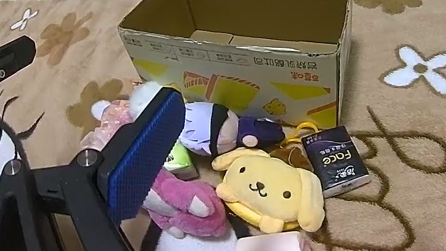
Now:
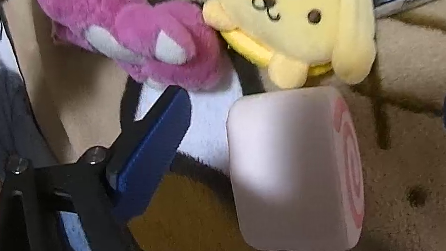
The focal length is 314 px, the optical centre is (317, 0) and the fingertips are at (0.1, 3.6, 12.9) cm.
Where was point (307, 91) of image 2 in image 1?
[284, 233]
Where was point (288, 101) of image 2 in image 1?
[273, 237]
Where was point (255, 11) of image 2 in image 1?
[251, 191]
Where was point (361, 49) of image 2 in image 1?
[315, 212]
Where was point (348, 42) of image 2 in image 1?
[307, 209]
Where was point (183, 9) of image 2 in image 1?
[205, 186]
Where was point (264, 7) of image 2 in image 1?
[257, 189]
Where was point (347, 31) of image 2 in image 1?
[306, 203]
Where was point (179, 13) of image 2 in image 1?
[203, 188]
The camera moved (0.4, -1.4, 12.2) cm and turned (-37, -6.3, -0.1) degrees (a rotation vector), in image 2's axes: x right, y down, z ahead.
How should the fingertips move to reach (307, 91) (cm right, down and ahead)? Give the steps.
Same point in image 1: (284, 233)
Lens distortion: too large to triangulate
Depth ≈ 13.1 cm
Right of the camera = (x − centre x) × depth / focal length = (307 − 317) × 13.1 / 314 = -0.4 cm
Down from the camera = (y − centre y) × depth / focal length = (91 − 0) × 13.1 / 314 = 3.8 cm
Offset = (right, down, depth) − fingertips = (-0.4, 3.8, 13.1) − (0.1, 3.6, 12.9) = (-0.5, 0.2, 0.2) cm
Between the fingers? yes
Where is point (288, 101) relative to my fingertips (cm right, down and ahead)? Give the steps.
Same point in image 1: (273, 237)
Lens distortion: too large to triangulate
Depth ≈ 12.9 cm
Right of the camera ≈ -1.3 cm
Down from the camera ≈ 4.3 cm
Offset = (right, down, depth) − fingertips = (-1.3, 4.3, 12.9) − (0.1, 3.6, 12.9) = (-1.4, 0.7, 0.0) cm
Between the fingers? yes
